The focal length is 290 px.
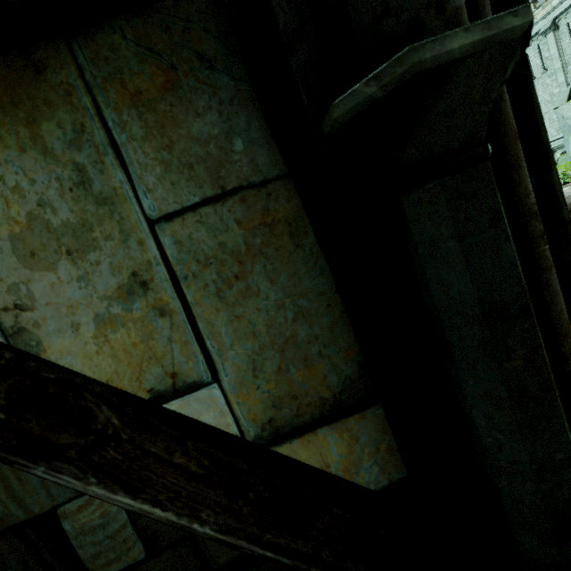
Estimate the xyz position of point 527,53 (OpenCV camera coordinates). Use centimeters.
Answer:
(2060, -1977, 2428)

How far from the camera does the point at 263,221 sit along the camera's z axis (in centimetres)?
72

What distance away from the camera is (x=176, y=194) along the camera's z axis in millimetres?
688

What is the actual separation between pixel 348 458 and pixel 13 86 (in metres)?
1.22

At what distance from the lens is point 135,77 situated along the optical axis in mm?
658

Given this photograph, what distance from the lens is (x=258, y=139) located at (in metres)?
0.70

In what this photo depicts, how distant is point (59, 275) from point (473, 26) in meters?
0.92

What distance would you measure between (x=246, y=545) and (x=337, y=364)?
602 millimetres

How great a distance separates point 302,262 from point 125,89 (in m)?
0.58

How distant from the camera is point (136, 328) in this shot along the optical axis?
70 cm

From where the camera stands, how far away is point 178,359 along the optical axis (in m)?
0.72

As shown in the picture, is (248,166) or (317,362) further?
(317,362)

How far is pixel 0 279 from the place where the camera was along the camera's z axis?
663mm

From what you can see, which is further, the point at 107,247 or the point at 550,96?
the point at 550,96

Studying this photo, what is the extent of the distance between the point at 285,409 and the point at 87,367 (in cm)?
50

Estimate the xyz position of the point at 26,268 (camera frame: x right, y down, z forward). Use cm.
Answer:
(-61, -4, 67)

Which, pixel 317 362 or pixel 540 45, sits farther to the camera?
pixel 540 45

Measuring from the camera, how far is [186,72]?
67 cm

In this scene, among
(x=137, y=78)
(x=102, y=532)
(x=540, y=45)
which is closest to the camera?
(x=137, y=78)

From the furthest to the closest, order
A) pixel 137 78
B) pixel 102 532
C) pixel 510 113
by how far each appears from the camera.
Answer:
pixel 102 532, pixel 137 78, pixel 510 113

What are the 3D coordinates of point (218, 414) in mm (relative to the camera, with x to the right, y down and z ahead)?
(-175, 336, 743)

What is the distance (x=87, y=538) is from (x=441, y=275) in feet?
6.32

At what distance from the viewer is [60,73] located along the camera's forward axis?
2.10 ft
